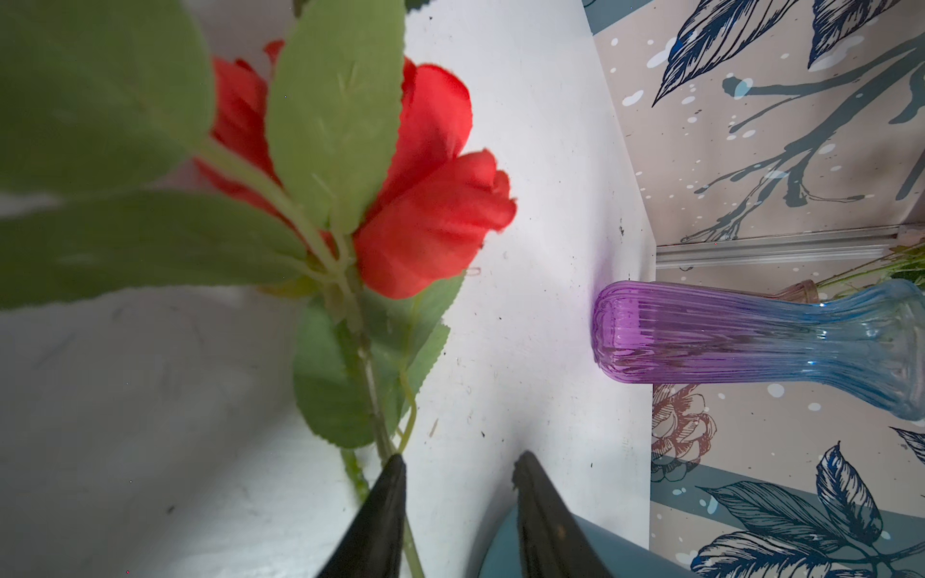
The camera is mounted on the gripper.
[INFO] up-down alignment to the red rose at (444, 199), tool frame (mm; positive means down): -69
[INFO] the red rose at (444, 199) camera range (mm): 80
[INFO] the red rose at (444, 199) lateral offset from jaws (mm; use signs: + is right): -3
